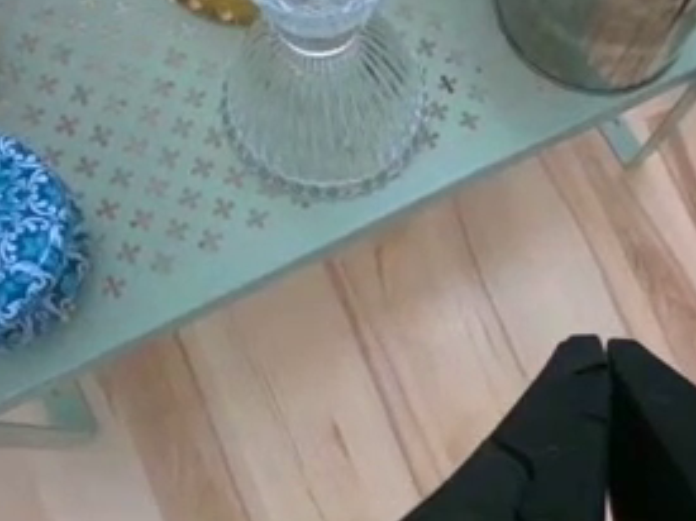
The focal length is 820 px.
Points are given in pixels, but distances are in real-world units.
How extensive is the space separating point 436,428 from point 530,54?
0.20 metres

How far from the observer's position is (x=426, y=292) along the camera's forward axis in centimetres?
43.2

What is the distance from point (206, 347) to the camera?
1.398ft

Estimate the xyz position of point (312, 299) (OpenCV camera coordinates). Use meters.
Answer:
(-0.016, 0.020, 0.431)

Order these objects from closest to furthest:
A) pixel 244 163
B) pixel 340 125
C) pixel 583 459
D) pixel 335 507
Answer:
pixel 583 459
pixel 340 125
pixel 244 163
pixel 335 507

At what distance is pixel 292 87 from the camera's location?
0.794 feet

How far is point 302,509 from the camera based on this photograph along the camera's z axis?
1.333ft

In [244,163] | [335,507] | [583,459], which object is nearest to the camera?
[583,459]

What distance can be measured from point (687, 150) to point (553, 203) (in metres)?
0.09

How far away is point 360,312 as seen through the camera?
1.409 feet

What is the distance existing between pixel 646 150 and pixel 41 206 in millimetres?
306

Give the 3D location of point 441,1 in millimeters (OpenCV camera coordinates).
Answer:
(35, -97, 303)

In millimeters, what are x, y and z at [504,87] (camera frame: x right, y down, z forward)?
(58, -64, 296)

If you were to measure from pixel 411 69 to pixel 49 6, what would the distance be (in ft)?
0.42

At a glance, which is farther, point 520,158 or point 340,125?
point 520,158

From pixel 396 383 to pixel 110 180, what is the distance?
189 millimetres

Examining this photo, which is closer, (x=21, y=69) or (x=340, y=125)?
(x=340, y=125)

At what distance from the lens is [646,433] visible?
0.07 metres

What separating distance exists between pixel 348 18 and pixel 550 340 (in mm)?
265

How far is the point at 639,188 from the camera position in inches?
17.43

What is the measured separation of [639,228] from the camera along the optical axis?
43.7 centimetres

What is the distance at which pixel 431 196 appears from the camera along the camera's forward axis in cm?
28.6

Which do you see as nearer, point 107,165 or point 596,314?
point 107,165
